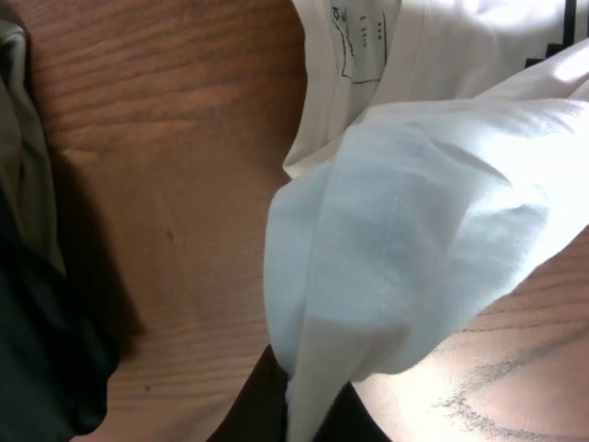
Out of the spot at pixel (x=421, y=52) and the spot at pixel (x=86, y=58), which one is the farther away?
the spot at pixel (x=86, y=58)
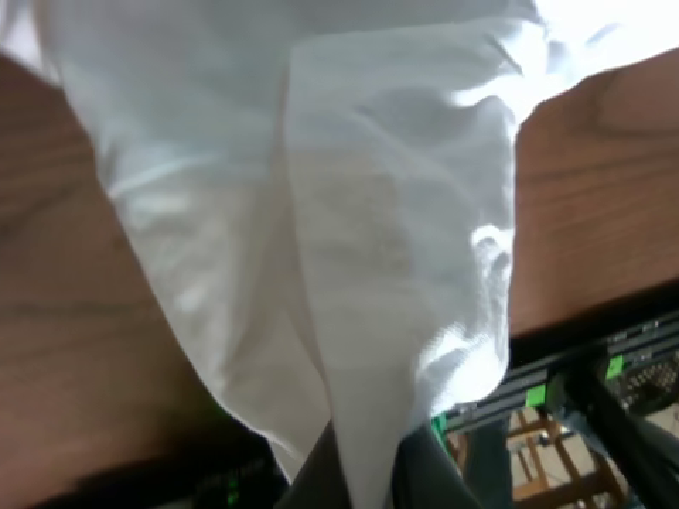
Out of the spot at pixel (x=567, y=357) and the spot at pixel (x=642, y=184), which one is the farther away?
the spot at pixel (x=567, y=357)
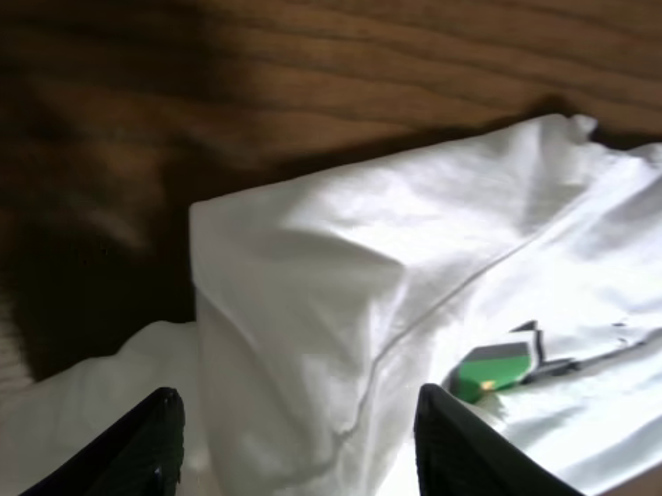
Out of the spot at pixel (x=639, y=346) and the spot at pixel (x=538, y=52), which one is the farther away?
the spot at pixel (x=639, y=346)
